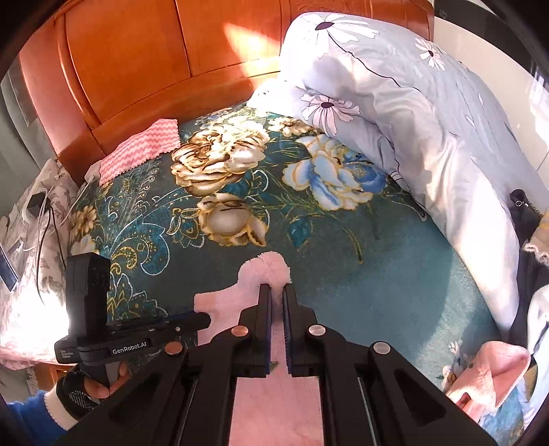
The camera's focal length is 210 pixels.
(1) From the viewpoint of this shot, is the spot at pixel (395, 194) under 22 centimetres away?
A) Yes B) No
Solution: B
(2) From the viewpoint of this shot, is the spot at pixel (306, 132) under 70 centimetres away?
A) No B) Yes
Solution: B
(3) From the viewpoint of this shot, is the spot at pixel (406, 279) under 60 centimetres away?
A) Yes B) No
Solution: A
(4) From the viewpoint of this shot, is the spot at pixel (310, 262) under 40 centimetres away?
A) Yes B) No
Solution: A
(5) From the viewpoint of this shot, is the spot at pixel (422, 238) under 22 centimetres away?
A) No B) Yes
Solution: A
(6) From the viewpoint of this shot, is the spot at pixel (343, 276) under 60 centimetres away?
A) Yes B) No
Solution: A
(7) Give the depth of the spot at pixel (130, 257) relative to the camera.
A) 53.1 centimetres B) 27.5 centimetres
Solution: B
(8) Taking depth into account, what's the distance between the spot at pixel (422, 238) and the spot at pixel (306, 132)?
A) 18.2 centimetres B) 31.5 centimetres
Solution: B
